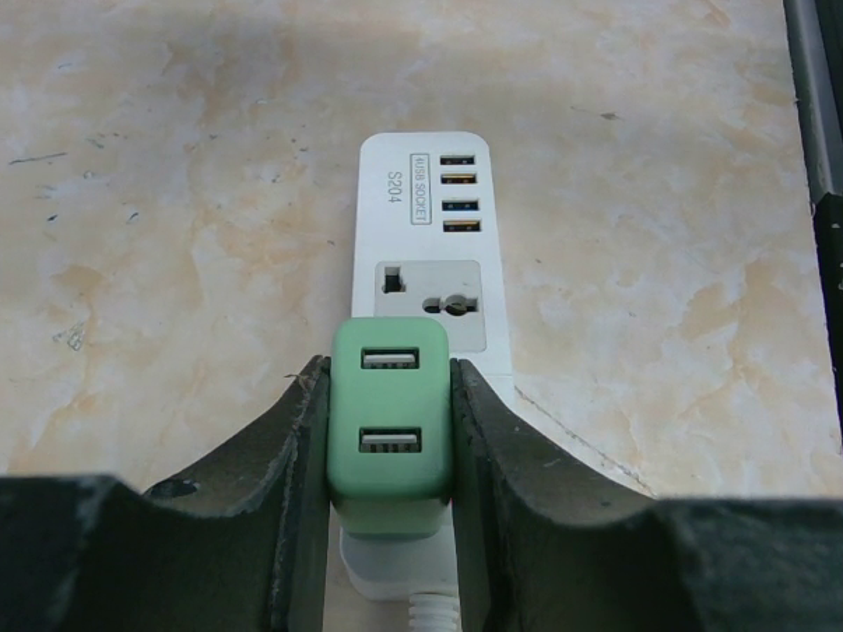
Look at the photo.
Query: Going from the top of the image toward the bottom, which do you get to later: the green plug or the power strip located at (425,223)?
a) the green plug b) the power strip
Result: a
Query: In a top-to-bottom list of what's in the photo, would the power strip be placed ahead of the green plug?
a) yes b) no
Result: a
